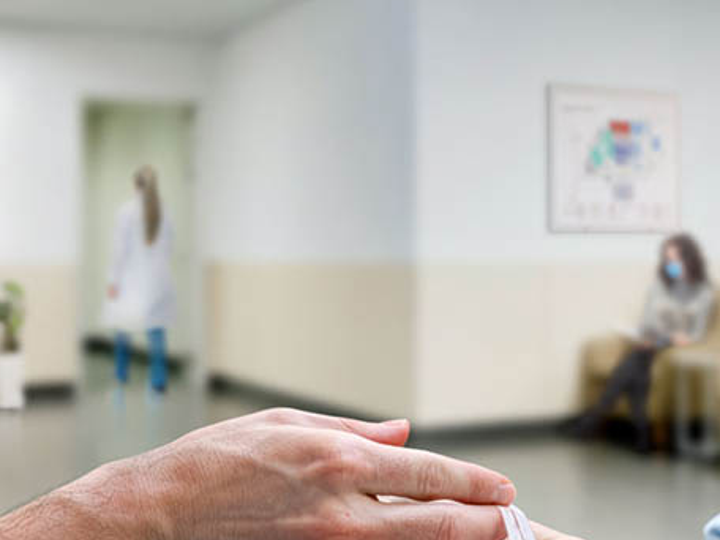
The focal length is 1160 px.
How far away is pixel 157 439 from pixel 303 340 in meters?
1.75

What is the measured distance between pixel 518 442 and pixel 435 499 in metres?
6.06

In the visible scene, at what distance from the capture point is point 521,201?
6835 millimetres

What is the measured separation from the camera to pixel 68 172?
8.77 meters

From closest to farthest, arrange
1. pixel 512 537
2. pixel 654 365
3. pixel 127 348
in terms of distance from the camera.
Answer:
pixel 512 537 → pixel 654 365 → pixel 127 348

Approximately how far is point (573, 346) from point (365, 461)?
20.7 feet

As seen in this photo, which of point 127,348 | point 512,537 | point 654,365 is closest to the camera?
point 512,537

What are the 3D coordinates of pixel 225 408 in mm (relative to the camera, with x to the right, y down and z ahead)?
(-951, 969, 8233)

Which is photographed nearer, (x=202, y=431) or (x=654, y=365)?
(x=202, y=431)

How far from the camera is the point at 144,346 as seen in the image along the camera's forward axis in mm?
8875

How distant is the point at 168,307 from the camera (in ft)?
28.3

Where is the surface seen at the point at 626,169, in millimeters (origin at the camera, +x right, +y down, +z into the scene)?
(1637, -619, 7094)

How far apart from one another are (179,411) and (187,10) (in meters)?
2.82

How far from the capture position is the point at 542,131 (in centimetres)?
687

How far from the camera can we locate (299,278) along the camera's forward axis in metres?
8.00

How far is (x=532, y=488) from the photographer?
5264mm

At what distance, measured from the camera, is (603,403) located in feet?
22.2

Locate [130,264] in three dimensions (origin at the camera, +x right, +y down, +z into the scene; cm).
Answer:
(-170, -4, 857)

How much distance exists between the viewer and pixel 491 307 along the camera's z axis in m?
6.74

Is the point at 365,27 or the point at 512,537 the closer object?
the point at 512,537

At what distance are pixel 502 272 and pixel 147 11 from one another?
10.9 feet

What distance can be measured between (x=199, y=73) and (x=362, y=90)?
2572 mm
